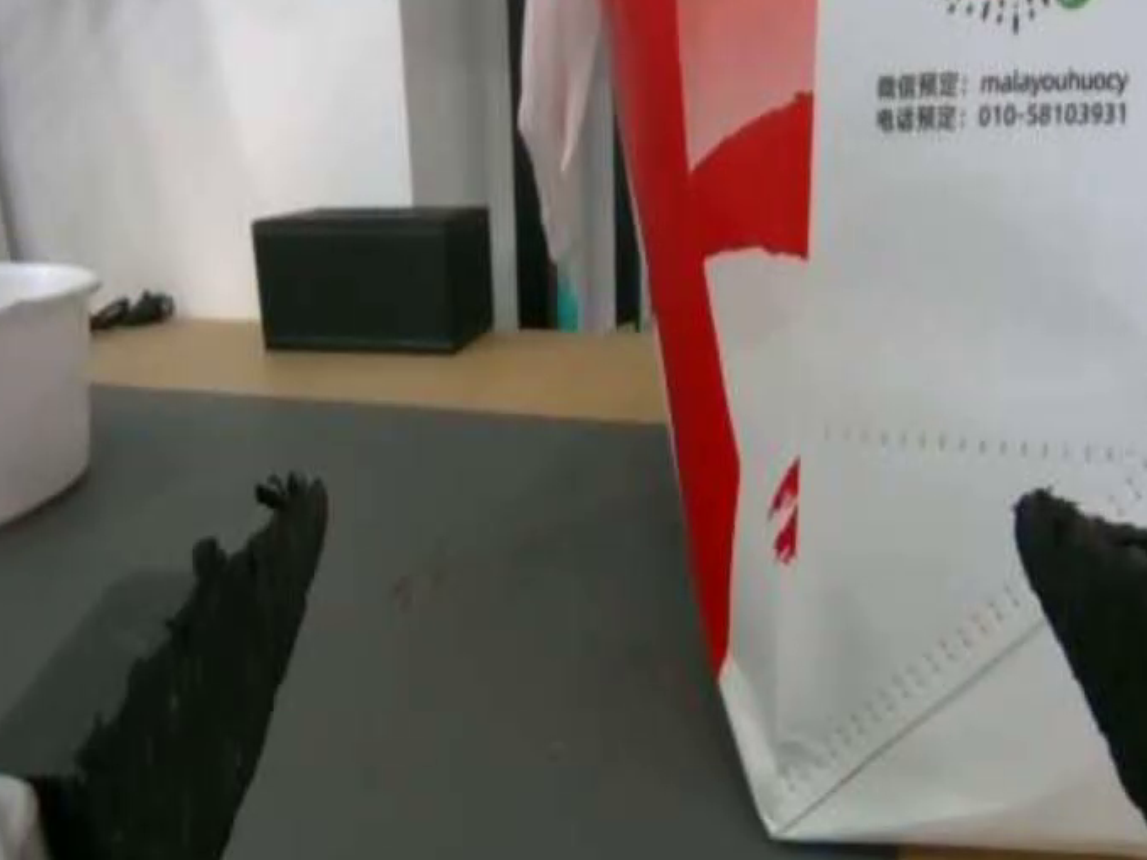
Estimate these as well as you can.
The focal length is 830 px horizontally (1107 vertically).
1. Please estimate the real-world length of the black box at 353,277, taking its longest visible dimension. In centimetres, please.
Around 22.4 centimetres.
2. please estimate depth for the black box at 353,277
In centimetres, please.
Around 78.3 centimetres.
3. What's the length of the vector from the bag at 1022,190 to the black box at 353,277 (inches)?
Around 26.6 inches.
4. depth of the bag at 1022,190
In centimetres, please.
Around 20.9 centimetres.
